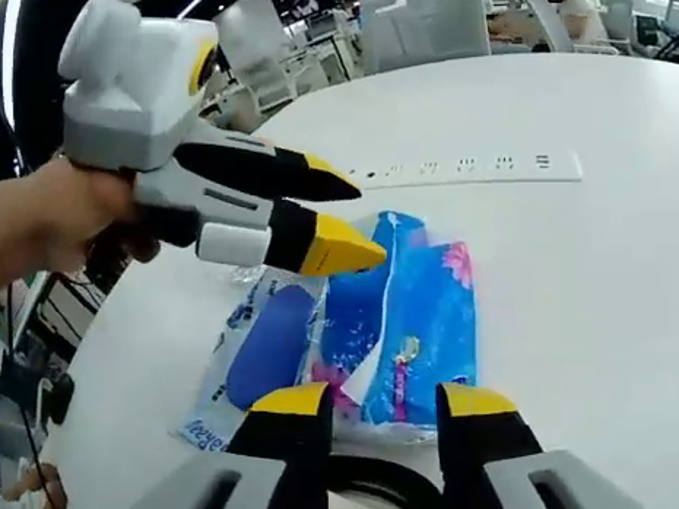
What's the camera's distance to the long white power strip located at (469,165)? Give it in millimetres.
Answer:
314
Can you tell me which is farther away, the spot at pixel (140,187) or the flatter blue-and-white pack located at (250,352)?
Answer:
flatter blue-and-white pack located at (250,352)
closer to camera: the spot at pixel (581,113) or the blue tissue pack located at (418,315)?
Answer:
blue tissue pack located at (418,315)
So how far away from us is the white table located at (644,257) in this picture? Give it in millimetres.
Answer:
149
Compute the norm of the vector from the blue tissue pack located at (418,315) to the long white power strip located at (469,165). Give it in millimetres.
Answer:
222
Compute the depth of the spot at pixel (503,282) in camera coordinates. Give it in millimetres.
Answer:
201
